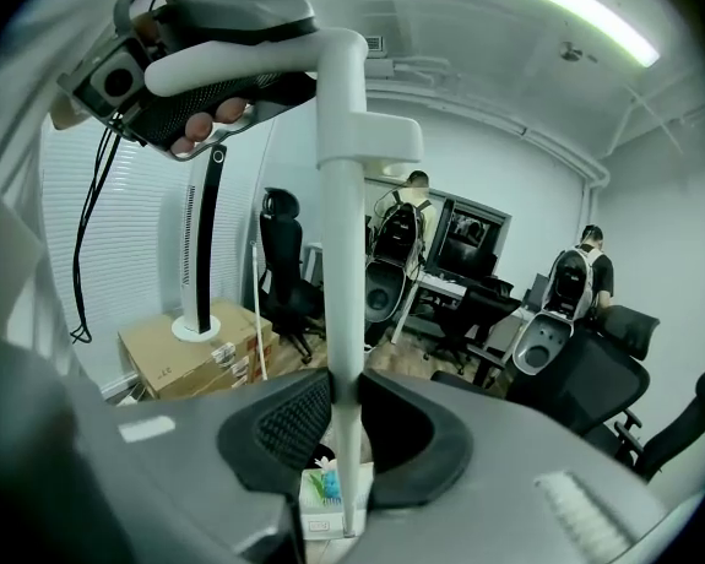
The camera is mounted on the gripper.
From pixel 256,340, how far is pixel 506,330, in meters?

2.804 m.

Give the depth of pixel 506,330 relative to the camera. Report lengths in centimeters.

203.4 cm.

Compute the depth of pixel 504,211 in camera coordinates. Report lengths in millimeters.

1866 mm.

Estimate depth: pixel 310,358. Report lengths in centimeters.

133.3 cm.

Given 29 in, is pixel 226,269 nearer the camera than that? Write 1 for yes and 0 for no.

0

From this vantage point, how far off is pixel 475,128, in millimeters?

1724 mm.

